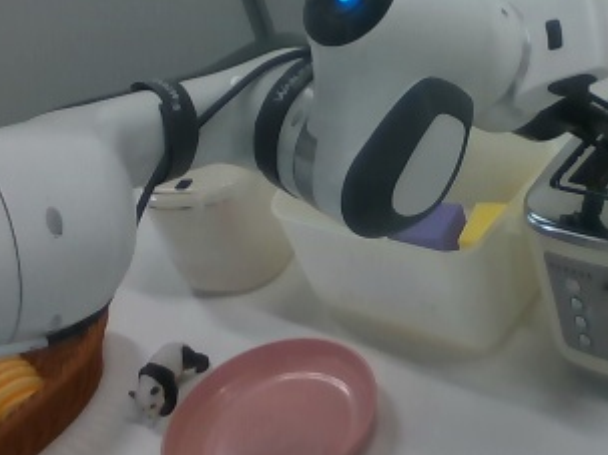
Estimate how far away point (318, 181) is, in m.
0.758
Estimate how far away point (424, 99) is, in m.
0.745
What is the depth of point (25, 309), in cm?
59.2
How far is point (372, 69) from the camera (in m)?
0.727
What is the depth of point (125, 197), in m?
0.623
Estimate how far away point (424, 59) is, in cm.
74.1
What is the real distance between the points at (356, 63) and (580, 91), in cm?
21.9
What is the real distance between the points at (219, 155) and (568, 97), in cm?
24.9
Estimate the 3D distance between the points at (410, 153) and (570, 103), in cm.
17.7
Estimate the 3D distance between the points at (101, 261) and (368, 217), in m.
0.193
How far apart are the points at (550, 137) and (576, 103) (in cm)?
3.3
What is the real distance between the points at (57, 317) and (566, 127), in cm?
41.1
